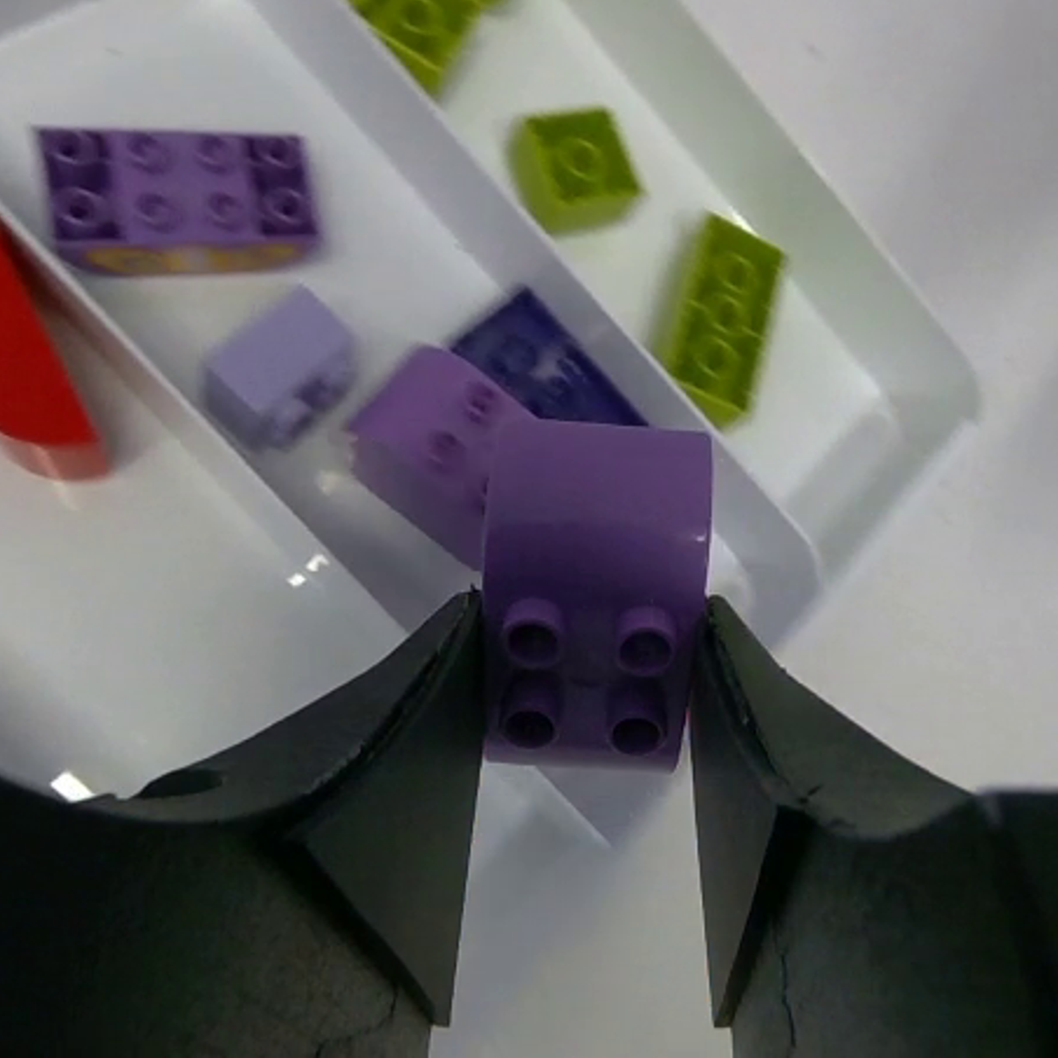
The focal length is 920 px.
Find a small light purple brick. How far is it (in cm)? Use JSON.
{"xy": [284, 368], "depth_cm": 21.9}
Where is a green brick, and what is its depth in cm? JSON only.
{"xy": [715, 331], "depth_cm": 29.2}
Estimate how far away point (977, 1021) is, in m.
0.042
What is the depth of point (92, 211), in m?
0.221
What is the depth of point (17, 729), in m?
0.207
